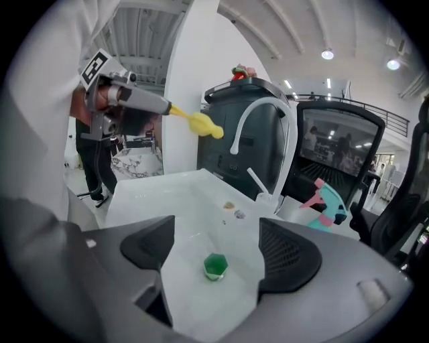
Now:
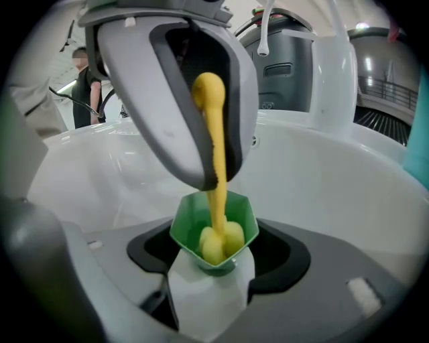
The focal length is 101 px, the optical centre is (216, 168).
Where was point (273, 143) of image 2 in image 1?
[232, 228]
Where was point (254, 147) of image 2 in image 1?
[224, 225]
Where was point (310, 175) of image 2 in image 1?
[244, 245]
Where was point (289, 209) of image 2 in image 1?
[239, 253]
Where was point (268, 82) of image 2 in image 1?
hidden
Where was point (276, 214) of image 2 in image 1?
[235, 254]
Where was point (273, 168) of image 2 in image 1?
[232, 238]
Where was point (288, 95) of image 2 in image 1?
[248, 164]
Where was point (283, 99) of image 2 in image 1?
[244, 165]
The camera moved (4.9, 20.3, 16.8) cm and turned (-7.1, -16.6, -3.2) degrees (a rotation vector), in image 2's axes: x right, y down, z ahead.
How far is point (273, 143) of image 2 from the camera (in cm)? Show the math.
In image 1: (232, 228)
Lens distortion: too large to triangulate
Depth by eye: about 13.1 cm
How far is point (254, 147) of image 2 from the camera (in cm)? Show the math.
In image 1: (224, 225)
Lens distortion: too large to triangulate
Depth by eye: about 16.6 cm
